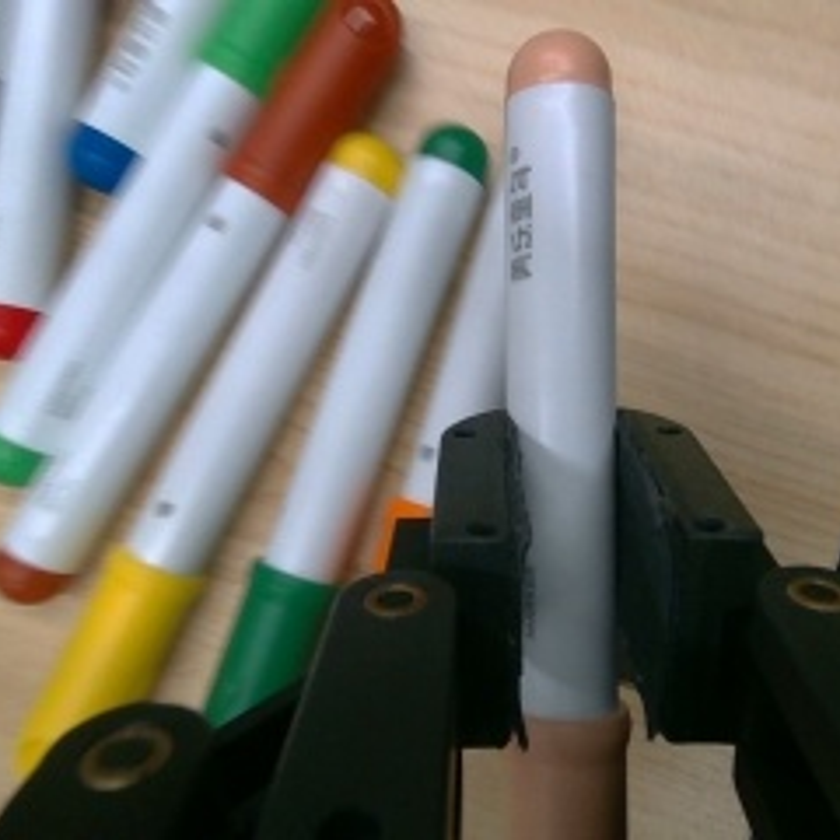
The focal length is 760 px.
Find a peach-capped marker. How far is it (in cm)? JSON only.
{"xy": [561, 106], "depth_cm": 9.3}
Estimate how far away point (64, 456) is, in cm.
14.3
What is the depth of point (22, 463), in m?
0.14
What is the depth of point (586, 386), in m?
0.09
